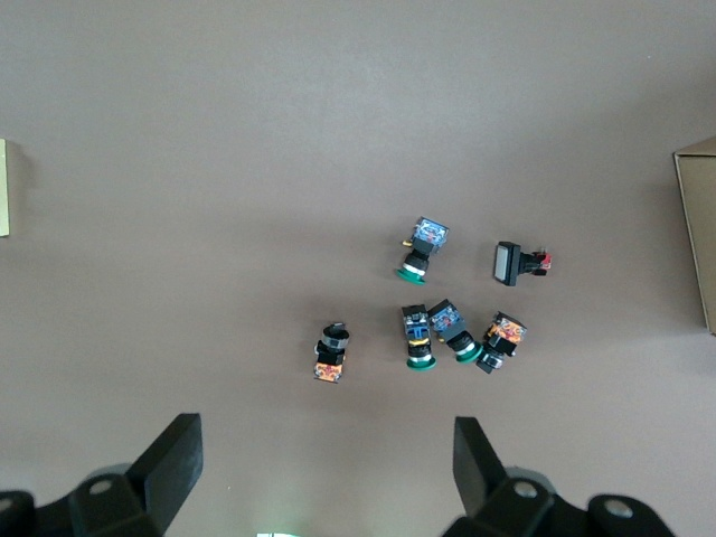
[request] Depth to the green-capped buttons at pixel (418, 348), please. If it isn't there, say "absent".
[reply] That's 54.8 centimetres.
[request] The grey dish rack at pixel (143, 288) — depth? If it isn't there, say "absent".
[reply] absent
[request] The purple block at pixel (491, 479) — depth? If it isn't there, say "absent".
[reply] absent
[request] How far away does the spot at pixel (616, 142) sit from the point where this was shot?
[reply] 51.0 centimetres.
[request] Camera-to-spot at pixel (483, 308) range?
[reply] Somewhere near 56.4 centimetres.
